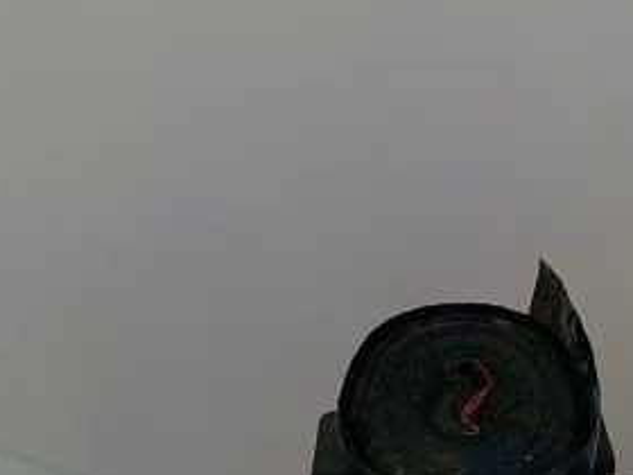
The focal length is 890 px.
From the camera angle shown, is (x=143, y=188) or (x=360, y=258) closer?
(x=360, y=258)

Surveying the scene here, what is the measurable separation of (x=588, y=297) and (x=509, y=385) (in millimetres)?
260

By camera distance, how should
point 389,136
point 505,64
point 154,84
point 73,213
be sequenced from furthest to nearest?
point 73,213, point 154,84, point 389,136, point 505,64

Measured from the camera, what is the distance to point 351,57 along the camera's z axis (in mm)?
414

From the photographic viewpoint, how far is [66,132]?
536mm

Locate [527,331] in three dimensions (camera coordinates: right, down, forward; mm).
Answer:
(36, 16, 150)

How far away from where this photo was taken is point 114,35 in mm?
491

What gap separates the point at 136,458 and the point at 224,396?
102 millimetres

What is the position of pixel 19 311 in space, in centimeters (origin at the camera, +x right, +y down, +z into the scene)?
(-19.2, 4.7, 62.1)

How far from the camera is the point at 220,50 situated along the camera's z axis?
1.494 ft

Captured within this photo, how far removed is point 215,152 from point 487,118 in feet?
0.521

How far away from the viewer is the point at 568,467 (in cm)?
13.5

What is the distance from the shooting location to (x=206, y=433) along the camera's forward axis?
1.847 ft

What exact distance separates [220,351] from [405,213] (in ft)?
0.528

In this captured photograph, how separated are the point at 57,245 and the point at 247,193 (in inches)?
6.23

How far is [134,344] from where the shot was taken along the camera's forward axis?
0.569m

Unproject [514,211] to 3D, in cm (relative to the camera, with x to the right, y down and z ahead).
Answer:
(8.9, -1.2, 39.5)

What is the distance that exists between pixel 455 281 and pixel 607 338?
76mm

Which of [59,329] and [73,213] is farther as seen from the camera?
[59,329]

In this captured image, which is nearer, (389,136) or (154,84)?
(389,136)

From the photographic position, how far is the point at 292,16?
424 mm

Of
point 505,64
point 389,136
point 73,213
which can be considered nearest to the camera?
point 505,64

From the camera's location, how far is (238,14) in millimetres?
441
